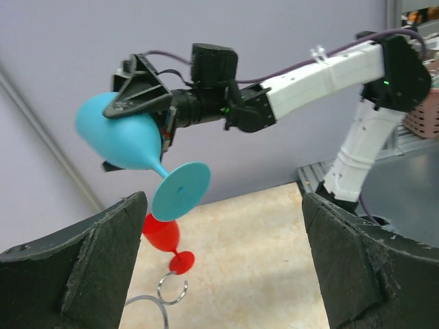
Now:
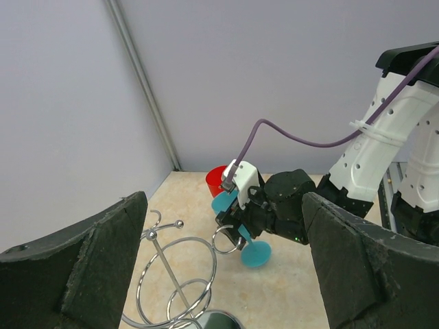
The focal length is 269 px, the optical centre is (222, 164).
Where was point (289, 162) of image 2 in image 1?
[219, 189]
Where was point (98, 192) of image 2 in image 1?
hidden
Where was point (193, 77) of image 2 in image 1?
hidden
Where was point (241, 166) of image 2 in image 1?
hidden
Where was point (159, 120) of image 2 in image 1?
[77, 179]
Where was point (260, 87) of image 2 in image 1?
hidden
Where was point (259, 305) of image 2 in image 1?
out of view
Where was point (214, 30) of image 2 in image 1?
hidden
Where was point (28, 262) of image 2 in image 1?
on the gripper
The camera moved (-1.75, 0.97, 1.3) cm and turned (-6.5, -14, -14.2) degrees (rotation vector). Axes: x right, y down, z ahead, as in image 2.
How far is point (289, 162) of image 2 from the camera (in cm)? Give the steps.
In image 1: (219, 189)
Lens distortion: small
Corrected for the turn = (219, 189) rotated by (6.5, 14, 14.2) degrees = (283, 166)
Disparity in x = 283 − 289 = -6 px, too small to triangulate
Depth by eye ≈ 91.4 cm
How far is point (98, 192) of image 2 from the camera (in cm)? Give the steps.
In image 1: hidden, so can't triangulate
Depth by eye ≈ 76.6 cm
